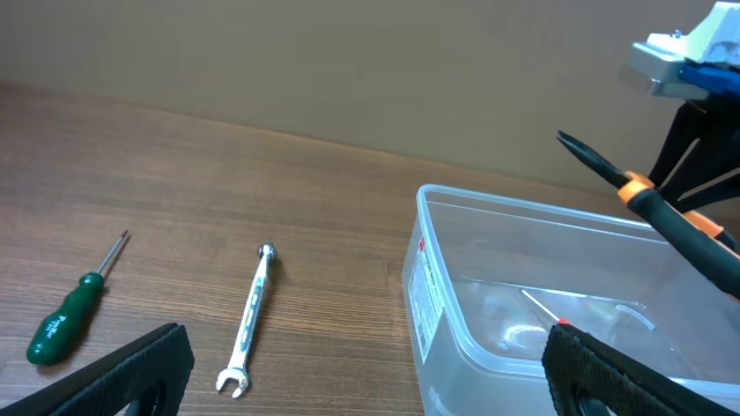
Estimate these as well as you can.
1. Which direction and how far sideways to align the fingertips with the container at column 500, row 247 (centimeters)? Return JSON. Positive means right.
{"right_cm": 12.6}
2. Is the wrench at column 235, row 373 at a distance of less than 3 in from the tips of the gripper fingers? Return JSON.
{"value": false}
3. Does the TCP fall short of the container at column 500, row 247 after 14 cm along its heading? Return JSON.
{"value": true}
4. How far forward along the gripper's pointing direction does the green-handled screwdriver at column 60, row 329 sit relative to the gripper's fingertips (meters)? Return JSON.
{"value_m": 0.109}
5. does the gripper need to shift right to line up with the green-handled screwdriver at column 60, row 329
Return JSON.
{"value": false}
